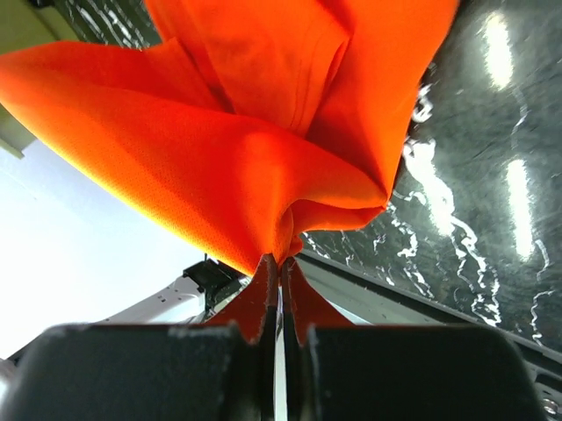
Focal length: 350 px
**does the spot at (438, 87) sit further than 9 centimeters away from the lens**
Yes.

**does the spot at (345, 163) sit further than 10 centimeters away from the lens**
Yes.

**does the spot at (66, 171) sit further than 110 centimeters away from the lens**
No.

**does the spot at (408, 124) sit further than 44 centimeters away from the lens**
No.

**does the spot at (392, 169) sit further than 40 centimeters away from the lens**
No.

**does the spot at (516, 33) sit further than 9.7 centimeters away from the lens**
Yes.

